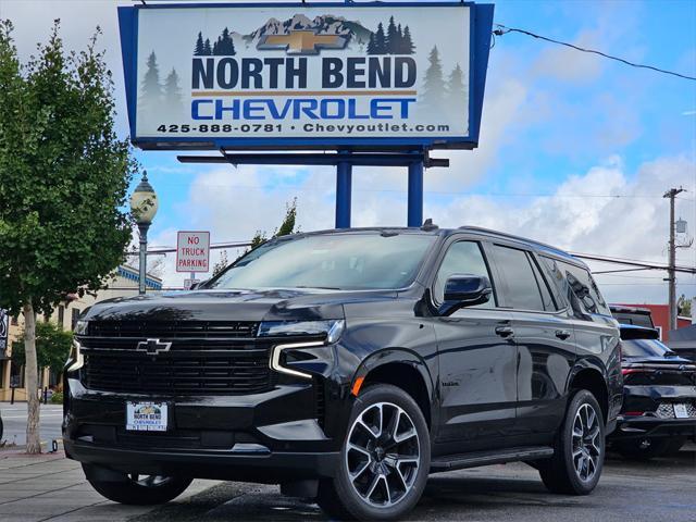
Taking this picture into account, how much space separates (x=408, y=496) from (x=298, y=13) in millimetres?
17060

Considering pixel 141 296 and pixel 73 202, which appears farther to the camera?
pixel 73 202

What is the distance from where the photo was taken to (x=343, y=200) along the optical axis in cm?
2219

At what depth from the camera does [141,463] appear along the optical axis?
672cm

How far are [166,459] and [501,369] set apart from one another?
2684mm

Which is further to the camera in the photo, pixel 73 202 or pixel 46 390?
pixel 46 390

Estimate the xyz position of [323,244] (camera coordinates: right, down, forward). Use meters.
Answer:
(-0.18, -0.12, 8.45)

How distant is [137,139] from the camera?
22766 millimetres

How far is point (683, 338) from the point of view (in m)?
21.0

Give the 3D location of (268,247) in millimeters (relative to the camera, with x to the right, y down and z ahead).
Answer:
(-613, -104, 8883)

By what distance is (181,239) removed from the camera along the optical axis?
19453mm

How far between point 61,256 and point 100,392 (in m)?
8.75

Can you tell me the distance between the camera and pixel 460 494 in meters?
9.05

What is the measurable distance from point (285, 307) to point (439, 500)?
258 centimetres

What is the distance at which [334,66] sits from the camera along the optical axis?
22344 mm

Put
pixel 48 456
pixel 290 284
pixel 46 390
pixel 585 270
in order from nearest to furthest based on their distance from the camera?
pixel 290 284 < pixel 585 270 < pixel 48 456 < pixel 46 390

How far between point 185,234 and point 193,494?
11.1m

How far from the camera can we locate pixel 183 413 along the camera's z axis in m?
6.58

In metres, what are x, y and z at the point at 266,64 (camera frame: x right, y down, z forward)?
(-1.58, -3.82, 22.55)

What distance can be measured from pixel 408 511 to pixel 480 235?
246 cm

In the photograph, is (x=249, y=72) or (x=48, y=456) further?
(x=249, y=72)

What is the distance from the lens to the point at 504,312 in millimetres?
8508

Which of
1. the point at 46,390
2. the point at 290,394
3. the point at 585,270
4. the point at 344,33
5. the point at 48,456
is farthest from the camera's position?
the point at 46,390
